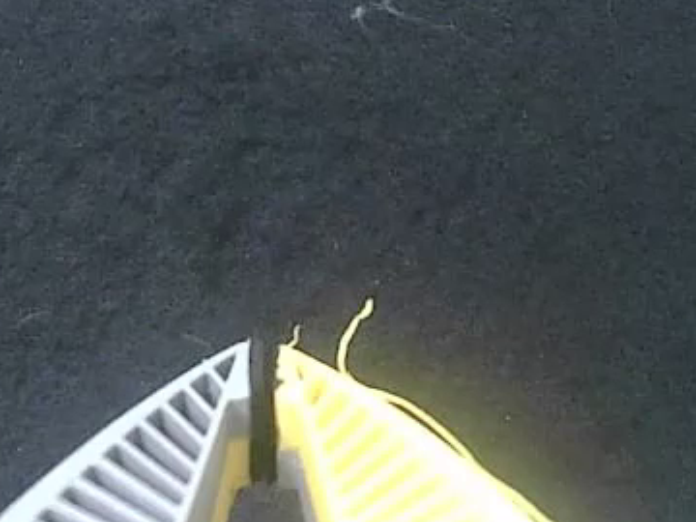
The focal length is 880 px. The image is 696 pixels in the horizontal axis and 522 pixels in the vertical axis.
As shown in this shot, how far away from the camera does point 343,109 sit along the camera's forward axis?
278 millimetres

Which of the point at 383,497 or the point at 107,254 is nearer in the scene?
the point at 383,497

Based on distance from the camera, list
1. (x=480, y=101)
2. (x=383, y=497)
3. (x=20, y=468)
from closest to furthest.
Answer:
(x=383, y=497) < (x=20, y=468) < (x=480, y=101)

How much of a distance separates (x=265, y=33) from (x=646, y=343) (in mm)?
159

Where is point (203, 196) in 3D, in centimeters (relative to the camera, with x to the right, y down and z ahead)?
(-4.2, -1.9, 25.3)

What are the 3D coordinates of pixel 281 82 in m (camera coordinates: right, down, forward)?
(-0.022, -0.058, 0.284)

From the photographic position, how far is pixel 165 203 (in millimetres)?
250

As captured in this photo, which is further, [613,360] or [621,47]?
[621,47]

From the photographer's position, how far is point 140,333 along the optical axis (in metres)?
0.225

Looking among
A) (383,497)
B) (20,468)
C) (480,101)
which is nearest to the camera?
(383,497)

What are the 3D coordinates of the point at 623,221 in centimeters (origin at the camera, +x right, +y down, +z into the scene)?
(8.1, -1.2, 25.7)

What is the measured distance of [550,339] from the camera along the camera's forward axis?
0.231m

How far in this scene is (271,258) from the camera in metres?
0.241

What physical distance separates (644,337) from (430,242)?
0.063 meters

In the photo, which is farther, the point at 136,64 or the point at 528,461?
the point at 136,64

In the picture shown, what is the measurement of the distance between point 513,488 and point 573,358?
4.0 centimetres

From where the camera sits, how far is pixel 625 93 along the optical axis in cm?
28.9

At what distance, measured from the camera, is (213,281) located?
235 millimetres

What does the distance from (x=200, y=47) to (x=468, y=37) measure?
0.300 ft

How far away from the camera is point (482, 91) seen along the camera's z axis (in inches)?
11.25

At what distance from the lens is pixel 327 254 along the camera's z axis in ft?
0.797

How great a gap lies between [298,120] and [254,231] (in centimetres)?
4.6

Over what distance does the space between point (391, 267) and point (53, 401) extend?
0.306 feet
